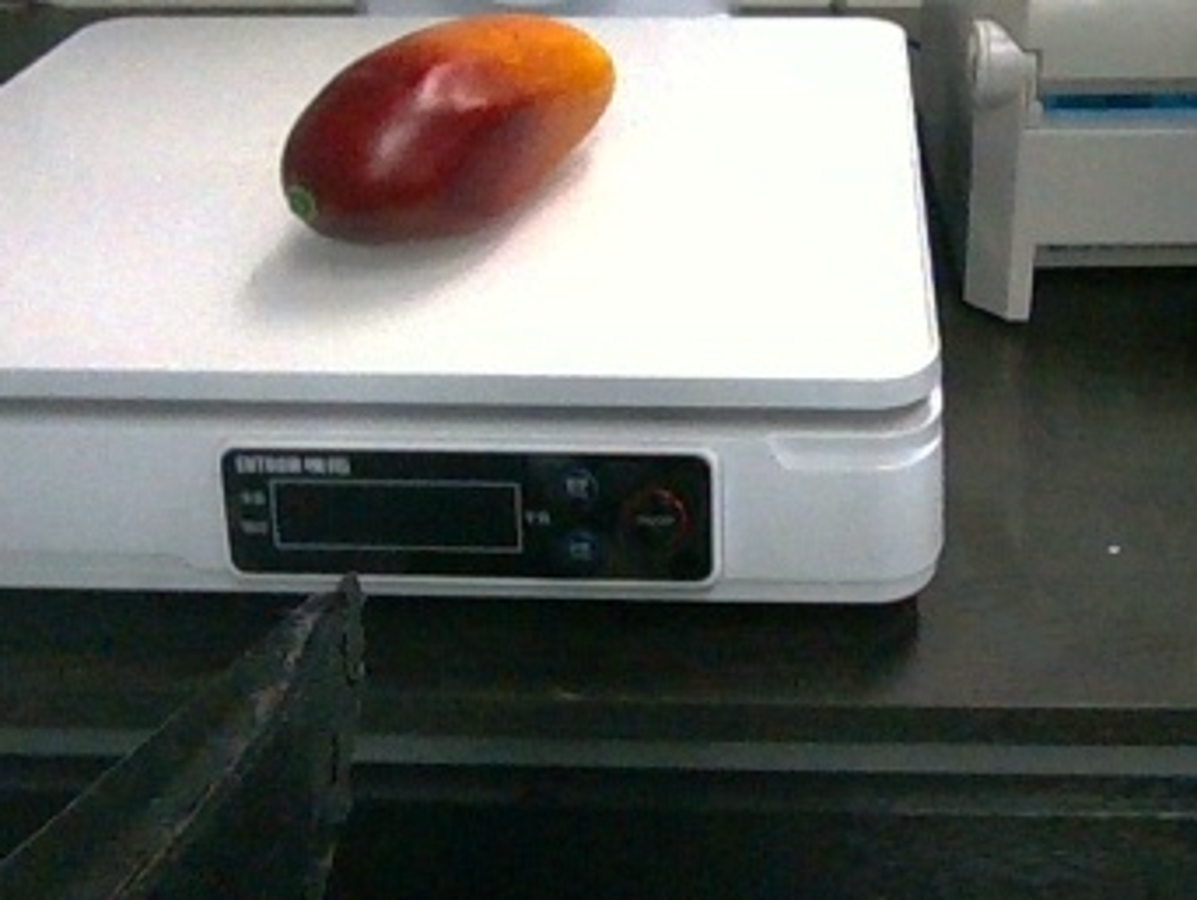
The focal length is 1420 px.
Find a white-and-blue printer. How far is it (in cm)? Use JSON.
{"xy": [1181, 1], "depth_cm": 49.5}
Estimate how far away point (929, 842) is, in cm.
40.9
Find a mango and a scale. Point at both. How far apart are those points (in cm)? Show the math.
Mango: at (442, 124), depth ≈ 40.0 cm
Scale: at (428, 439), depth ≈ 37.2 cm
Offset in the image plane ≈ 8.7 cm
Depth offset = 40.0 − 37.2 = 2.8 cm
Total distance = √(offset in the image plane² + depth offset²) = √(8.7² + 2.8²) = 9.1 cm
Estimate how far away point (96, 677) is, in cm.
39.2
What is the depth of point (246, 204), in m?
0.455
